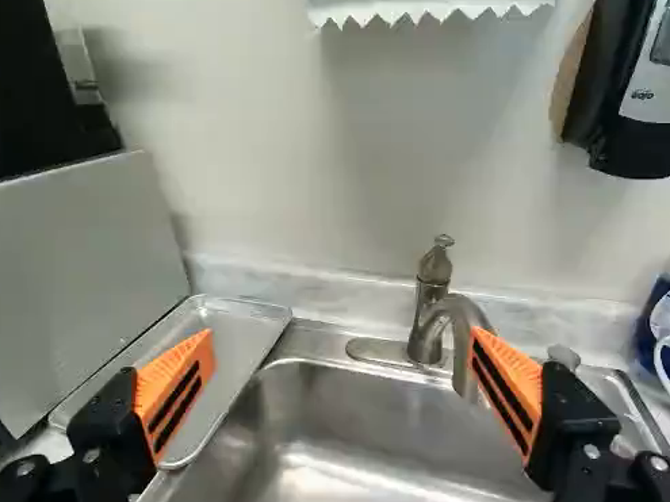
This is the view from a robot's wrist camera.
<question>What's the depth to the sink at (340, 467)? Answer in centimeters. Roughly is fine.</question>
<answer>56 cm.</answer>
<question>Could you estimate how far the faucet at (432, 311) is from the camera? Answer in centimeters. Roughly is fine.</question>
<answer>42 cm.</answer>
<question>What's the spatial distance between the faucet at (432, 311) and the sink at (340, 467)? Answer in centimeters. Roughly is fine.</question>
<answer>35 cm.</answer>
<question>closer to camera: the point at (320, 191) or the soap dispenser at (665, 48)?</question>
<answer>The soap dispenser at (665, 48).</answer>
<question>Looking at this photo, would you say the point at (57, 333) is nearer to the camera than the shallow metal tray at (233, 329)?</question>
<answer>Yes.</answer>
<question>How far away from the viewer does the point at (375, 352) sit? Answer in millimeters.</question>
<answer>540 mm.</answer>
